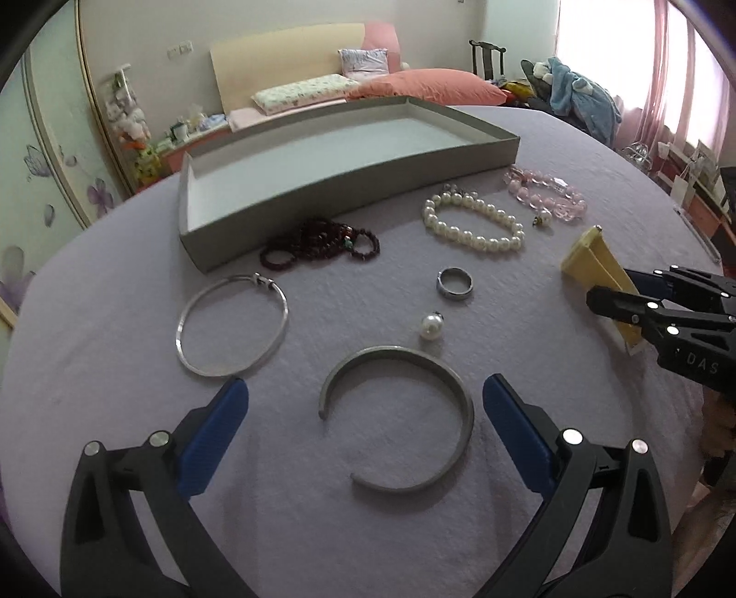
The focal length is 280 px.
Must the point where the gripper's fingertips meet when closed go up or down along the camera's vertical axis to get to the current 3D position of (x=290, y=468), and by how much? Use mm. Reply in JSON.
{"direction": "down", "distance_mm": 37}

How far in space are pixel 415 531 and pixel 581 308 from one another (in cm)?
16.2

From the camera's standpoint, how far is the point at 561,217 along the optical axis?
20.5 centimetres

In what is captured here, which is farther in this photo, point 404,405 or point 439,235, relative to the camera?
point 439,235

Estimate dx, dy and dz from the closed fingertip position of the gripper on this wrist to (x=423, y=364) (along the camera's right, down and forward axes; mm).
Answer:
(27, -5, -2)

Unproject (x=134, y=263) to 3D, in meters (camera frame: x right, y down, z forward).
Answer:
(-0.209, -0.033, 0.189)

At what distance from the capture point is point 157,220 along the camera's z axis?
22.7cm

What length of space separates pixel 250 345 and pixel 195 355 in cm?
3.6

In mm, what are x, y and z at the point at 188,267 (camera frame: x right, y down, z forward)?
(-132, -24, 179)

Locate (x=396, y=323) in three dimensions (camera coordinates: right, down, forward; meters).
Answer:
(0.015, 0.012, 0.146)

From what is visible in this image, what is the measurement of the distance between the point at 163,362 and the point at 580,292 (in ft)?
0.891

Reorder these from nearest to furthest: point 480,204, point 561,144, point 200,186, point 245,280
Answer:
point 245,280 → point 480,204 → point 200,186 → point 561,144

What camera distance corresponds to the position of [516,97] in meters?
1.635

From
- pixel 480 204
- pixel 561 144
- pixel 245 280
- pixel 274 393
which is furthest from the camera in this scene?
pixel 561 144

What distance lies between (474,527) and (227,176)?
0.351 metres

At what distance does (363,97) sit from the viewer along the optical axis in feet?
3.931

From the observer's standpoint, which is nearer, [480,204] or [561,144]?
[480,204]

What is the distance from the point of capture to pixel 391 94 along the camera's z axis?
0.978 metres

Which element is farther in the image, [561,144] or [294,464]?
[561,144]

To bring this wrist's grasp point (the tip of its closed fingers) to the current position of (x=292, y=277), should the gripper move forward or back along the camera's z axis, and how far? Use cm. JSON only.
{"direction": "forward", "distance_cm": 3.7}

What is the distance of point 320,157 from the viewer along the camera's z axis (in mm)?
271

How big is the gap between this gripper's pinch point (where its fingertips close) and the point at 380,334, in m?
0.022

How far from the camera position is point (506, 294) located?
15.5 centimetres

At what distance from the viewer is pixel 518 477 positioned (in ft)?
0.308

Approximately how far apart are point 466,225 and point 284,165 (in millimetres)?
194

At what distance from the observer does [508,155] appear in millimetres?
244

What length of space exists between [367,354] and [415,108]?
0.389 meters
